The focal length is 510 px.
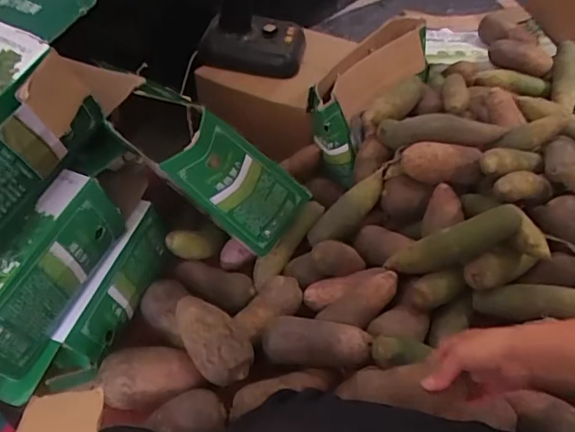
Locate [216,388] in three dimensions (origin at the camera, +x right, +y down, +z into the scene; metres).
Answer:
(-0.105, 0.255, 0.758)

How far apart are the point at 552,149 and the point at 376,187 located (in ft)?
1.03

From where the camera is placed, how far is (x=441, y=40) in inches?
54.13

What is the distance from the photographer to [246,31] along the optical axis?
1201 millimetres

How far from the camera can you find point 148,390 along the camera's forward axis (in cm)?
72.3

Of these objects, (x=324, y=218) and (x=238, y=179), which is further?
(x=324, y=218)

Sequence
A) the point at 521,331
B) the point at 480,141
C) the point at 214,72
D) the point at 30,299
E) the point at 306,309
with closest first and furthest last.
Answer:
1. the point at 521,331
2. the point at 30,299
3. the point at 306,309
4. the point at 480,141
5. the point at 214,72

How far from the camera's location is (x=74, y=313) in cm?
74.4

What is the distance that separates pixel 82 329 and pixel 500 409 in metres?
0.59

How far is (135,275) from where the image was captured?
836mm

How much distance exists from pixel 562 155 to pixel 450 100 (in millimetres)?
237

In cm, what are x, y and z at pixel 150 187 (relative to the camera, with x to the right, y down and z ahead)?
(-24.1, -5.0, 89.8)

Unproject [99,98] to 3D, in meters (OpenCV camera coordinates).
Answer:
(-0.277, -0.173, 0.752)

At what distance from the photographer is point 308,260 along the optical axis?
0.91 metres

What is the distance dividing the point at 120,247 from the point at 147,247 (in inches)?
2.88

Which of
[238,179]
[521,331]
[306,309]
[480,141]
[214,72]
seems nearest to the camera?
[521,331]

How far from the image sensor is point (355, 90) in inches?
47.57

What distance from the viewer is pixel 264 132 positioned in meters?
1.30

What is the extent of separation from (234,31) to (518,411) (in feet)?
3.15

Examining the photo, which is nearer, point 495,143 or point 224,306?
point 224,306

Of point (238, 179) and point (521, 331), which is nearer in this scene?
point (521, 331)

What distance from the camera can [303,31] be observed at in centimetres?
126.1

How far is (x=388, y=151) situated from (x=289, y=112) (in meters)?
0.26
